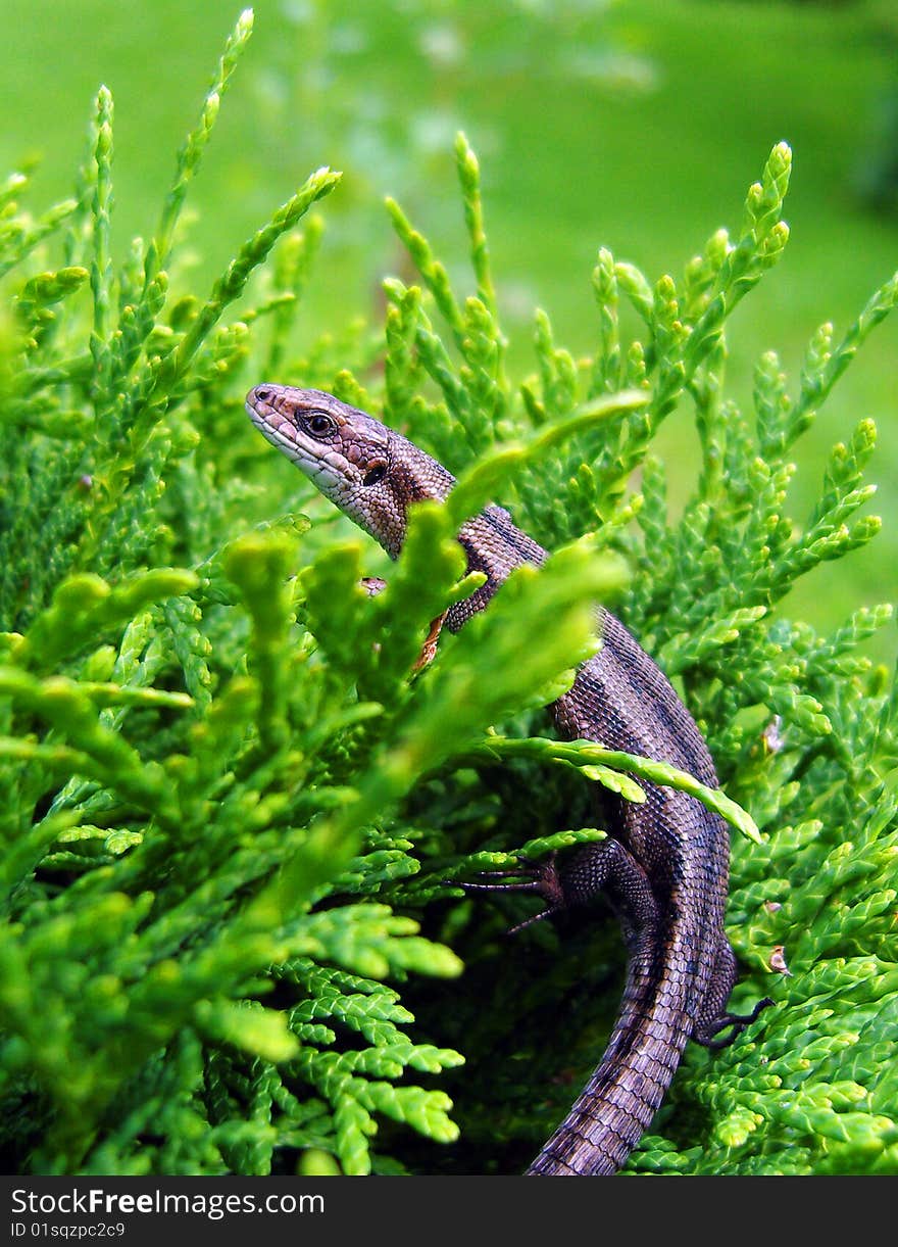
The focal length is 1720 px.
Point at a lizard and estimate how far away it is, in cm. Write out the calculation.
Pixel: (613, 715)
Edge pixels: (320, 390), (706, 1045)
Size in the image = sqrt((706 - 320)**2 + (1045 - 390)**2) = 760 px
Physical size ~ 5.3 cm
Distance = focal length * physical size / size in the image = 1720 * 5.3 / 760 = 12.0 cm
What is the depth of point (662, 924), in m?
0.115
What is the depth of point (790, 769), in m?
0.123
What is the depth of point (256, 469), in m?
0.150
